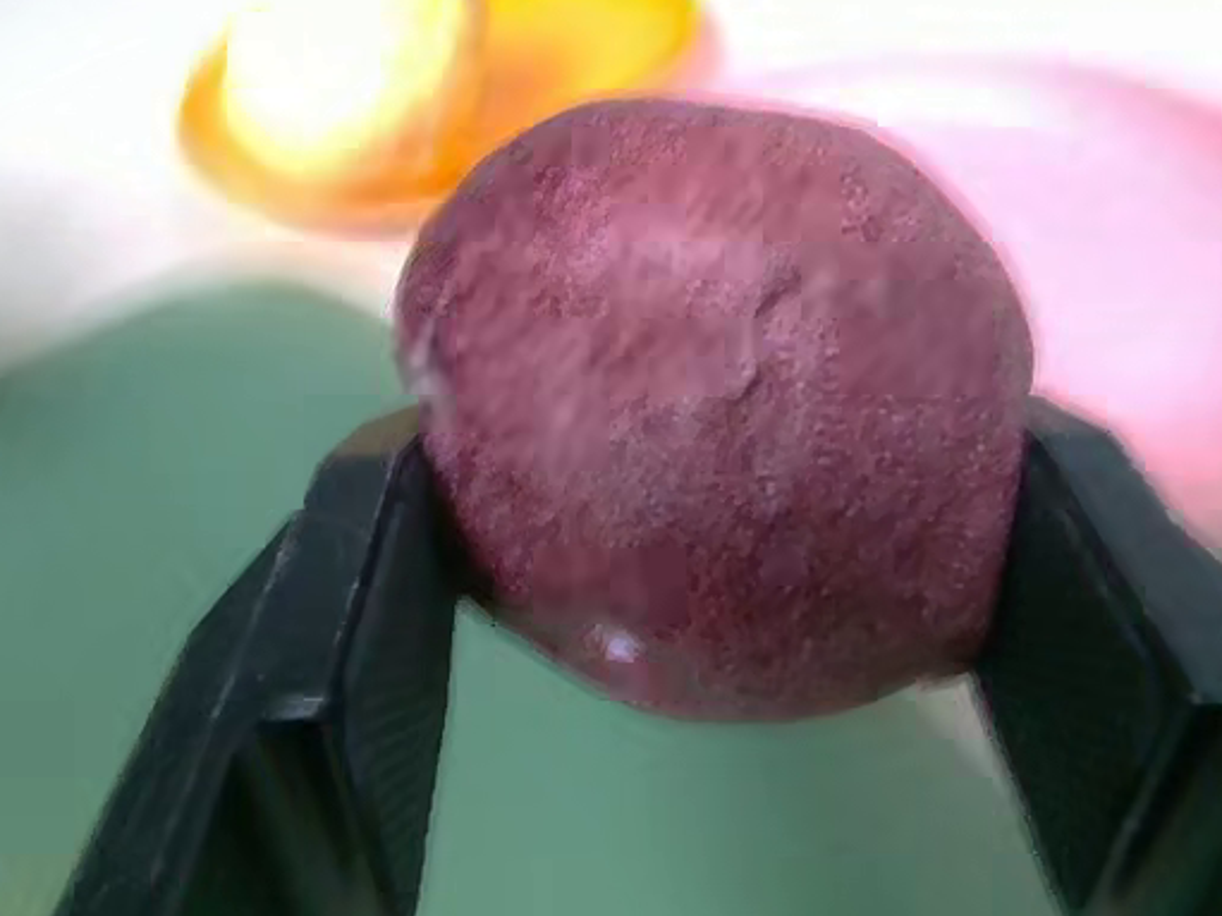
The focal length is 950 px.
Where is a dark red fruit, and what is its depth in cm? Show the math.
Pixel: (713, 350)
Endpoints: (407, 374), (1019, 451)
Size in pixels = √((1019 − 407)² + (451 − 374)²) = 617 px
True size ≈ 5.0 cm
Distance from the camera = focal length × true size / size in pixels = 950 × 5.0 / 617 = 7.7 cm
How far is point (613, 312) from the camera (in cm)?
7.2
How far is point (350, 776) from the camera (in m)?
0.061
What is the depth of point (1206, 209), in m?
0.233
